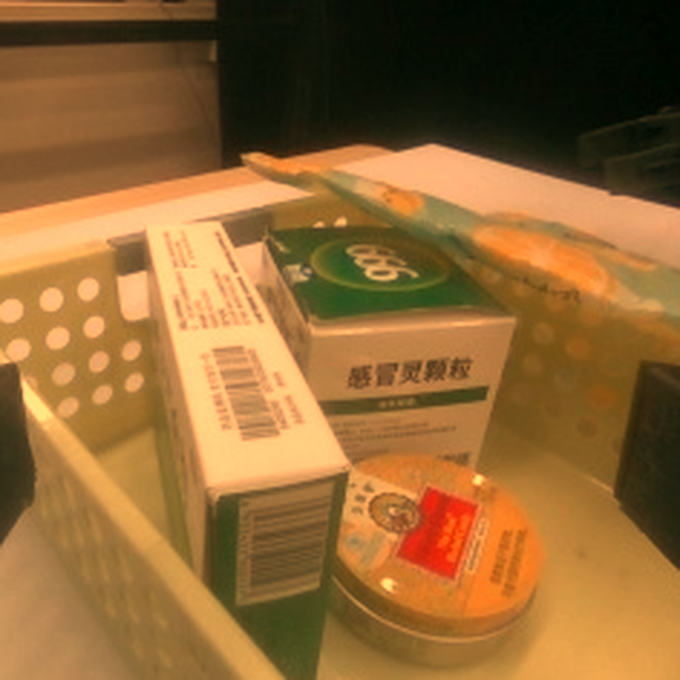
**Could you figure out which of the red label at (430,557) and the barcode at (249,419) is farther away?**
the red label

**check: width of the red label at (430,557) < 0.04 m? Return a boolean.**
true

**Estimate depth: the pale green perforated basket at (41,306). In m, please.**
0.23 m

